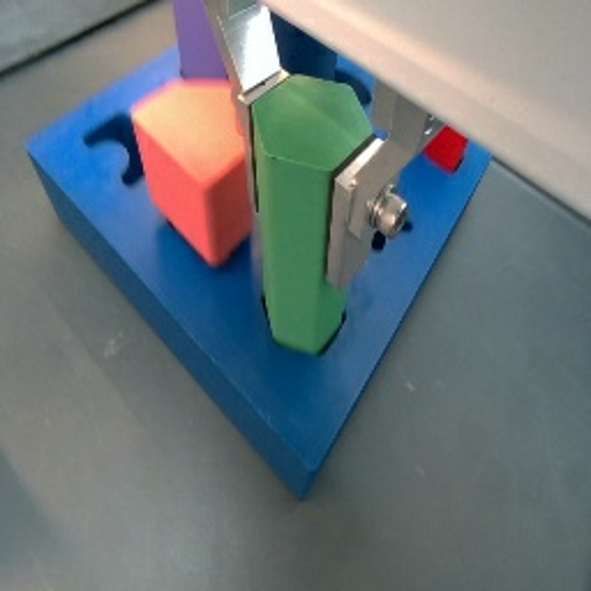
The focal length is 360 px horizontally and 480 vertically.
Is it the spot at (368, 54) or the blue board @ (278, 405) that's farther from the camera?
the blue board @ (278, 405)
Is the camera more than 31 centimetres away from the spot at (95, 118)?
nope
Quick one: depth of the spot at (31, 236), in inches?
10.0 inches
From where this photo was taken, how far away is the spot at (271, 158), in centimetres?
11.3 centimetres
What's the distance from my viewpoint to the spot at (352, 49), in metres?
0.080 metres
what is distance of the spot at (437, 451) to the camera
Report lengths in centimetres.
21.1 centimetres
